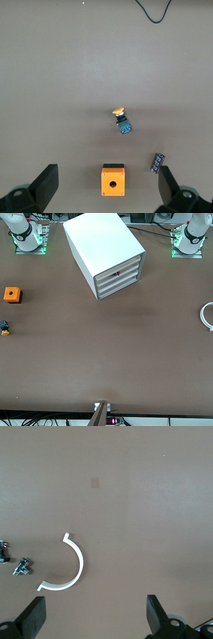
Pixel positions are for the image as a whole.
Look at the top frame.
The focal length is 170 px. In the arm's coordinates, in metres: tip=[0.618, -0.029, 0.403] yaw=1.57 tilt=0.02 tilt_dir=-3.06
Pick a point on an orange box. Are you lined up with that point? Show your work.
Orange box: pixel (112, 182)
Where the gripper would land: (117, 115)
Gap right in the picture ≈ -0.017 m
Gap up in the picture ≈ -0.210 m
Picture right, in the arm's axes = (cos(yaw), sin(yaw)) = (cos(1.57), sin(1.57)) = (0.001, 1.000)
Picture up, in the arm's axes = (-sin(yaw), cos(yaw)) = (-1.000, 0.001)
Move = gap right × picture right + gap up × picture up = -0.017 × (0.001, 1.000) + (-0.210) × (-1.000, 0.001) = (0.210, -0.017) m
Target = tip + move = (0.618, -0.029) + (0.210, -0.017) = (0.828, -0.046) m
Distance to move = √(0.210² + (-0.017)²) = 0.211 m
Lined up (within 0.02 m)? 0.211 ≥ 0.02, so no
